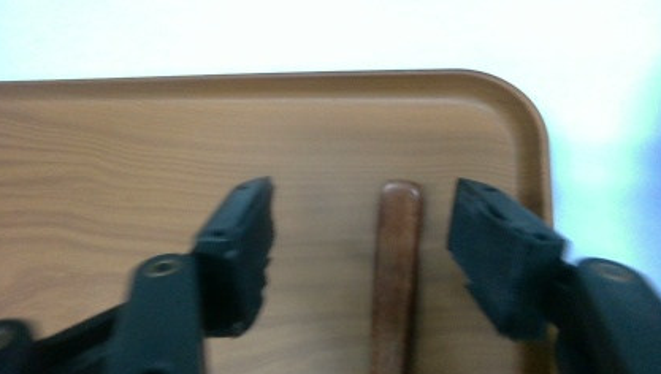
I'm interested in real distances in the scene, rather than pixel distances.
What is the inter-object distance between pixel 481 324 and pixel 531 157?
0.07 meters

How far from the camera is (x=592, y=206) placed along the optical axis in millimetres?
128

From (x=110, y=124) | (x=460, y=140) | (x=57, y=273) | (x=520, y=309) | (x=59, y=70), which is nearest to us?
(x=520, y=309)

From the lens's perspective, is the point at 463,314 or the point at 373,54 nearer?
the point at 463,314

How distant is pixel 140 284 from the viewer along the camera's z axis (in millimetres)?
62

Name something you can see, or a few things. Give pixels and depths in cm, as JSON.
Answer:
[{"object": "wooden spoon", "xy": [397, 276], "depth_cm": 13.0}]

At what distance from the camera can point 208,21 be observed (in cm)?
22.5

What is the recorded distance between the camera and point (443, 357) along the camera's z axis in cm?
11.8

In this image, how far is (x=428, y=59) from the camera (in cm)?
17.2

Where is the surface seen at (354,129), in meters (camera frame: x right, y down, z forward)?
(0.011, -0.027, 0.163)

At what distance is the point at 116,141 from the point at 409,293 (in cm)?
18.1

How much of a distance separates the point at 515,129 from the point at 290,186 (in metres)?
0.10

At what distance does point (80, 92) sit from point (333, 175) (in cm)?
18.2

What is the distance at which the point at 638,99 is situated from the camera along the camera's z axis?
140 millimetres

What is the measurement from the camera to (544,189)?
123 millimetres

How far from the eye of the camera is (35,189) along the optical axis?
0.20 meters

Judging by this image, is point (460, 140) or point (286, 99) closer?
point (460, 140)

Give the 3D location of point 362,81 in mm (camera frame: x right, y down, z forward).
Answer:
(15, -50, 165)
